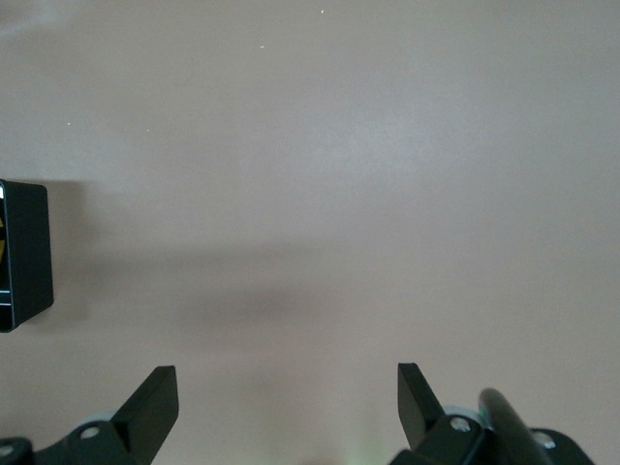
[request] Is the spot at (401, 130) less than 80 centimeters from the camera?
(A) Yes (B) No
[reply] A
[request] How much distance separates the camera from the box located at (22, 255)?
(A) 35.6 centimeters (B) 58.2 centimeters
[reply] B
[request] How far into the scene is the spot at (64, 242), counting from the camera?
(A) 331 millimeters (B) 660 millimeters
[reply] B
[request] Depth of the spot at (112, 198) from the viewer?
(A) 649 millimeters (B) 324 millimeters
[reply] A
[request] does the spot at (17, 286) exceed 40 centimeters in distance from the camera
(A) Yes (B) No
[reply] A
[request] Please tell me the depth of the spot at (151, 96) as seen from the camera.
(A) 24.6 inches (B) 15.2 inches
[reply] A
